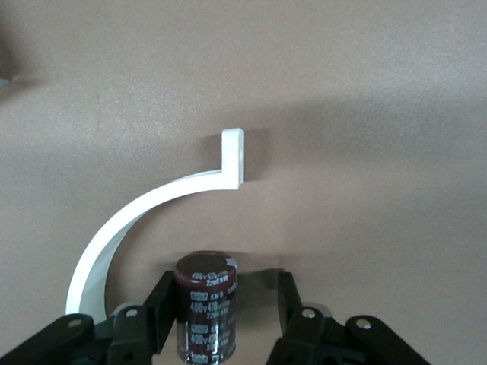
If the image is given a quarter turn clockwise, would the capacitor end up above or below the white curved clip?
below
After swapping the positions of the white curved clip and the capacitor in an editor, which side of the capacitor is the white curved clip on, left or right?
right
